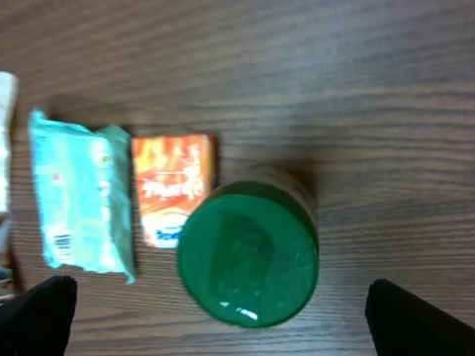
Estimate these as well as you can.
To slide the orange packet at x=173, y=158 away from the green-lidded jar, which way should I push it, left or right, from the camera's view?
Left
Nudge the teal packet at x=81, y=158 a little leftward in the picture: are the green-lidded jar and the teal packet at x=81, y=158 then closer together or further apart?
Further apart
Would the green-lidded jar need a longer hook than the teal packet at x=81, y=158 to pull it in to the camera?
No
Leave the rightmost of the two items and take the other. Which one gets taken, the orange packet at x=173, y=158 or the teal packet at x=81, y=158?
The teal packet
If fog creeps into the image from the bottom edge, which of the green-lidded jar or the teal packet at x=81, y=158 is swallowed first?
The green-lidded jar
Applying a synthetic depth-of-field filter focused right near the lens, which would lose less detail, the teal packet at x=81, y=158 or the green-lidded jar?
The green-lidded jar
